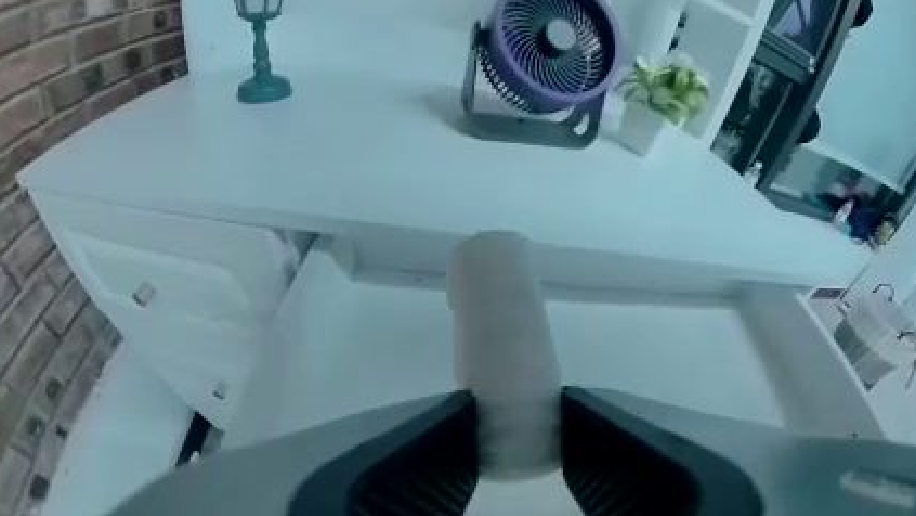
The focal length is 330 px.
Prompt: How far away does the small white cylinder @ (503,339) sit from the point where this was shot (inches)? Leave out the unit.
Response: 4.0

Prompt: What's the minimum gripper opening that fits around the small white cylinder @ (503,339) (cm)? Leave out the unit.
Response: 3.3

